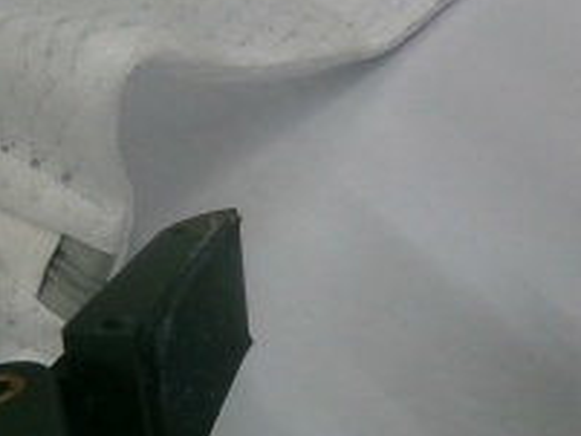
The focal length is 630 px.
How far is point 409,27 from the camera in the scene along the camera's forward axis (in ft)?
0.574

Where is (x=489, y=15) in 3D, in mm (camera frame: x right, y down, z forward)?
(57, -58, 174)

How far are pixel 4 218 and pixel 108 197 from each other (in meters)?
0.036

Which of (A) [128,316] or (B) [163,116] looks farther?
(B) [163,116]

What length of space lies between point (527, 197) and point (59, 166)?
0.348 ft

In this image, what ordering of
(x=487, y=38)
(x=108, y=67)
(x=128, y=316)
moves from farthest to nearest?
(x=487, y=38) > (x=108, y=67) > (x=128, y=316)

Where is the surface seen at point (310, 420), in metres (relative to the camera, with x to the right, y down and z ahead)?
(0.005, 0.044, 0.138)

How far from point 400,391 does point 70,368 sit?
83mm

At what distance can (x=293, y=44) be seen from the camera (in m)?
0.178

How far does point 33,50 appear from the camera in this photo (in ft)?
0.443

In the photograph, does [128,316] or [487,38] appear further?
[487,38]

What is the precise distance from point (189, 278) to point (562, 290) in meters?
0.096

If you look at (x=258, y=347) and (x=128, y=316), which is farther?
(x=258, y=347)

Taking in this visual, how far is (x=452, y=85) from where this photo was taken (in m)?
0.170

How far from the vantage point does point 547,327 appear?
0.448 feet

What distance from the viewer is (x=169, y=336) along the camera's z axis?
0.242 feet

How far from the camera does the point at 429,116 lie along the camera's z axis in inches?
6.53

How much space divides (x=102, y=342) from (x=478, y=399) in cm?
9.2

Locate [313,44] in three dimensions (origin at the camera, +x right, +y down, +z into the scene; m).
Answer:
(0.007, -0.048, 0.177)

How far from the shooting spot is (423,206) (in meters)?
0.156

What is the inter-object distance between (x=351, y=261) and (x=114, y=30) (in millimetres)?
71

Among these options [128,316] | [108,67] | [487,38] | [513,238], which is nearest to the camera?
[128,316]

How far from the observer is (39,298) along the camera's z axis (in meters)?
0.155
